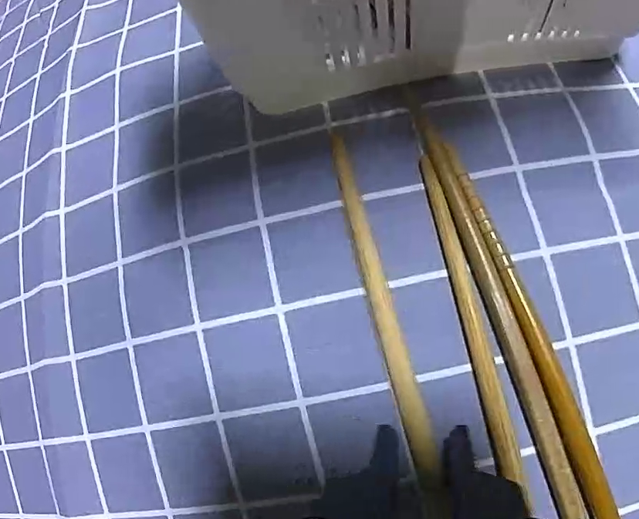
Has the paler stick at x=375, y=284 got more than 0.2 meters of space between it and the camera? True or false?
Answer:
False
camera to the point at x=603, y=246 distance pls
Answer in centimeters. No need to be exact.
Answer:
13
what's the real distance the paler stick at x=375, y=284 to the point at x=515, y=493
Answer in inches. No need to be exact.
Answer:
3
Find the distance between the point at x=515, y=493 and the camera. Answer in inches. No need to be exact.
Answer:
3
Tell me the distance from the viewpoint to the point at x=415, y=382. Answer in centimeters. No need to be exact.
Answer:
13
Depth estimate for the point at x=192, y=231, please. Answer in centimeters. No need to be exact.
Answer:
15
